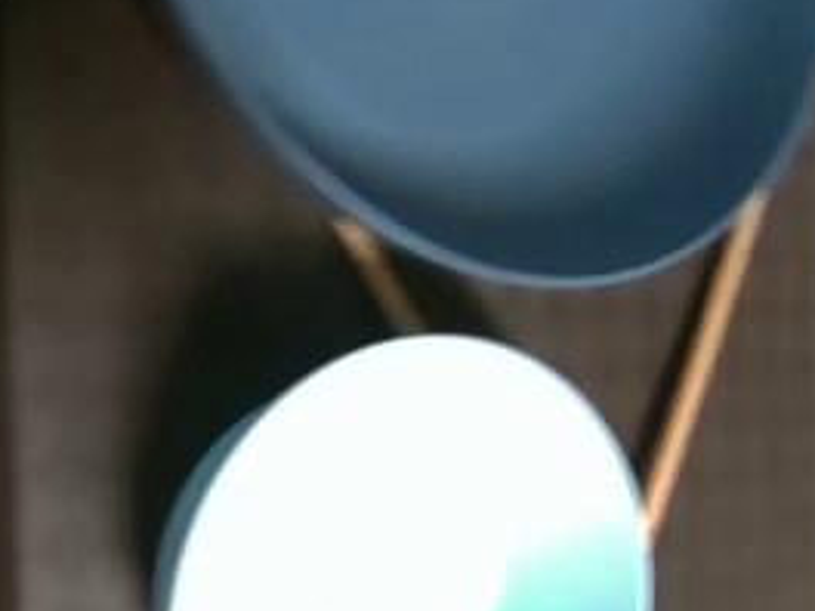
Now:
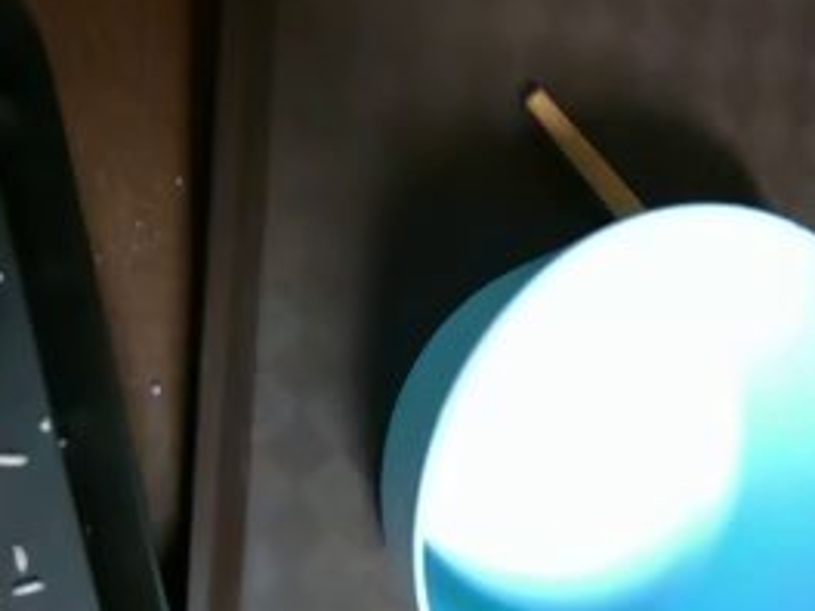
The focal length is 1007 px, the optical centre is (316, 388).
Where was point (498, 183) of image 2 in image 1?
[240, 353]
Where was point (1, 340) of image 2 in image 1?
out of view
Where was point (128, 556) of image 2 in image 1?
out of view
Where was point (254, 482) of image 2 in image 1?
out of view
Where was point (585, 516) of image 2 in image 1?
out of view
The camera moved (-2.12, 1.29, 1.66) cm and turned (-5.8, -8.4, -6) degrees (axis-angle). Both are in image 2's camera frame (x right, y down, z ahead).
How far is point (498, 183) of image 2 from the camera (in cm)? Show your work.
Match in image 1: (240, 353)
Lens distortion: small
Corrected for the turn = (240, 353) rotated by (5.8, 8.4, 6) degrees = (397, 250)
Shift in x = 397 - 498 = -101 px
Pixels from centre = 397 - 316 = 81 px
Depth = (focal length * move right - pixels from centre * move ahead) / shift = (1007 * (-2.12) - 81 * 1.66) / (-101) = (-2134.84 - 134.46) / (-101) = -2269.3 / (-101) = 22.5 cm
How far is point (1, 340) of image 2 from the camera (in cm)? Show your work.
Match in image 1: out of view, so can't triangulate
Estimated depth: about 19.4 cm
